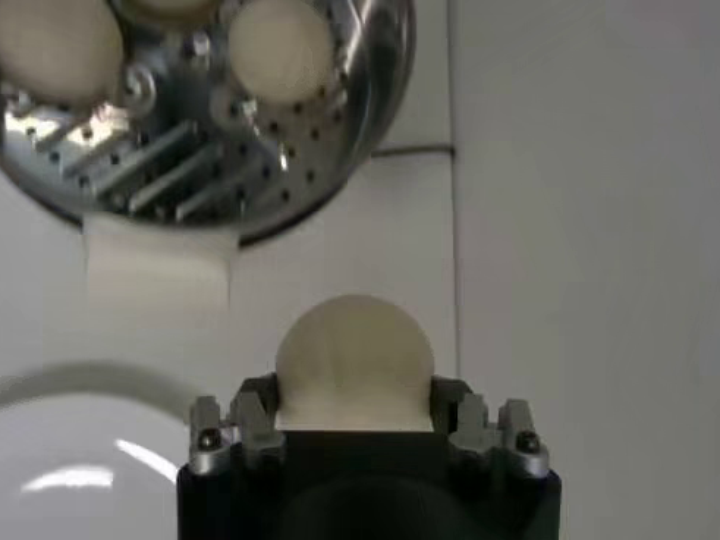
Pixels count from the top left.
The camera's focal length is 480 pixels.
Please verify whether the lens is less than 140 centimetres from the spot at [643, 241]. Answer yes or no. yes
i need the depth for the spot at [321, 342]
Answer in centimeters. Digits only. 22.8
Order the bun at [357, 363] and the spot at [493, 222] by distance to the camera: which is closest? bun at [357, 363]
When you look at this photo, can you tell me which of the two, the spot at [418, 373] or the spot at [637, 176], is positioned farther away from the camera that took it? spot at [637, 176]
